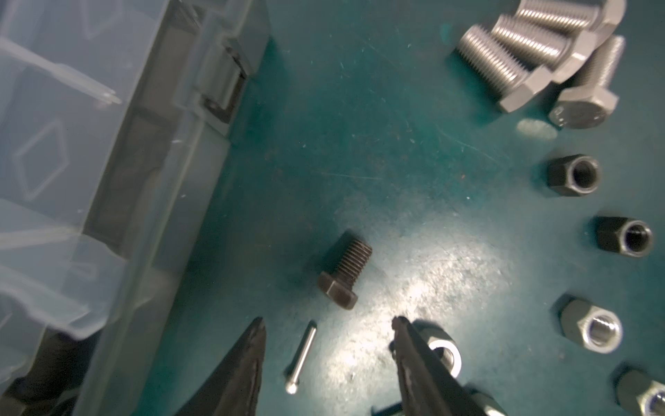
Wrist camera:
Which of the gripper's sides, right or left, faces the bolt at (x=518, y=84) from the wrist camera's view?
right

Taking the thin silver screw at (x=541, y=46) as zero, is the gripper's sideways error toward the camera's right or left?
left

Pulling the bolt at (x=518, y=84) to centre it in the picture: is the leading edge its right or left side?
left

